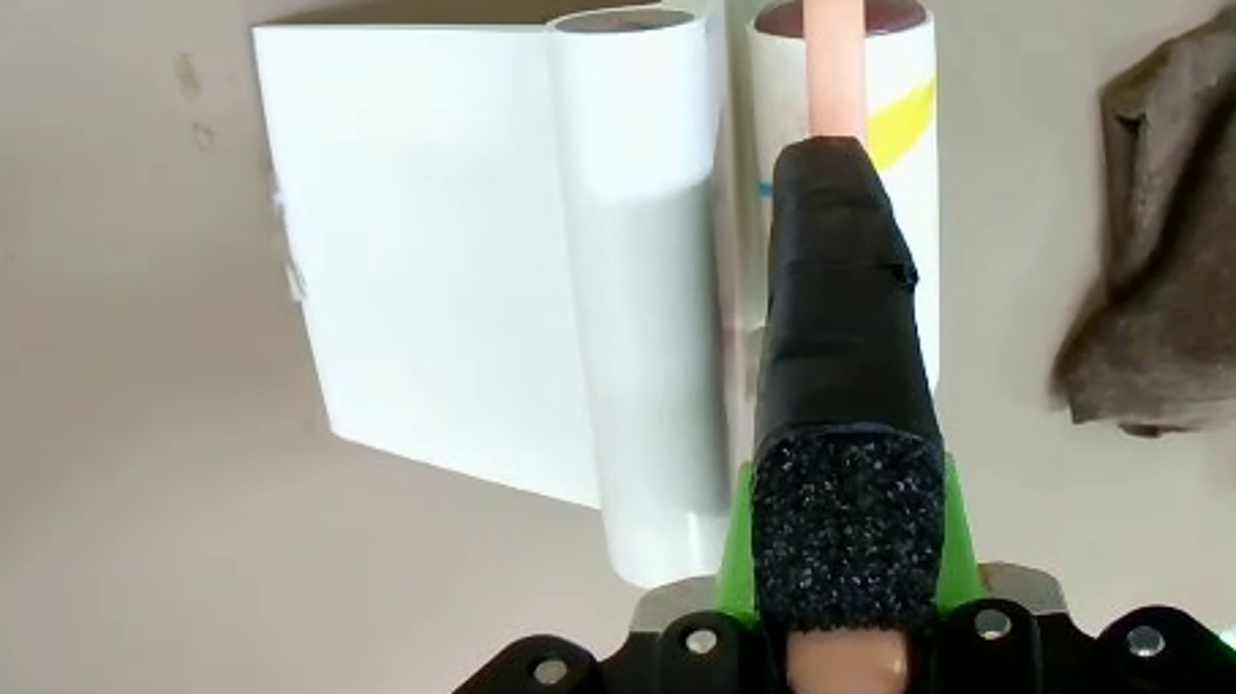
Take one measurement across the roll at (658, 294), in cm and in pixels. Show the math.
True size ≈ 2.4 cm
Endpoints: (575, 303), (718, 289)
Apparent size = sqrt((718 - 575)^2 + (303 - 289)^2) = 144 px
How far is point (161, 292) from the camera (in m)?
0.20
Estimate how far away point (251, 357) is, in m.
0.22
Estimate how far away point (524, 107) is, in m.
0.18
